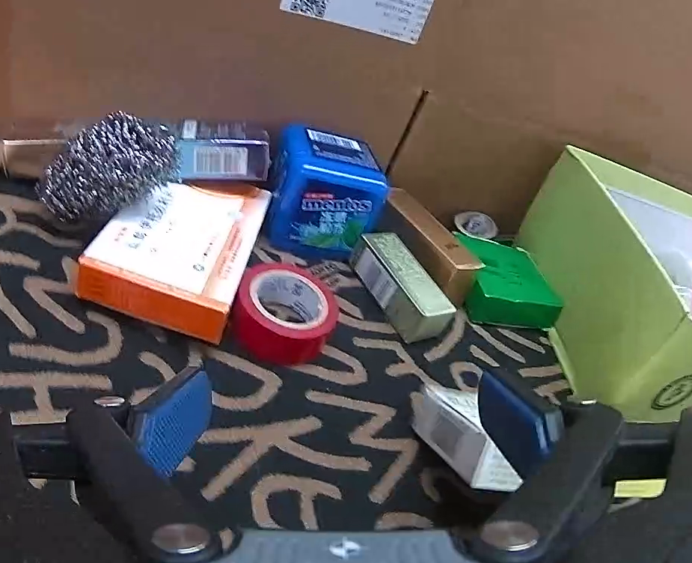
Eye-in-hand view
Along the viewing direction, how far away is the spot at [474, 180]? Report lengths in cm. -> 37.2 centimetres
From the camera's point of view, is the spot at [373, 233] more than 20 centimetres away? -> yes
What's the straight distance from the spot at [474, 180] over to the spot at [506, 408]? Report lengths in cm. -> 27.4 centimetres
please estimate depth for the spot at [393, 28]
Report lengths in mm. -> 283 millimetres
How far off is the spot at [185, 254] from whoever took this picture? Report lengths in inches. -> 9.3 inches
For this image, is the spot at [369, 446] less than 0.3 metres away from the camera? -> yes
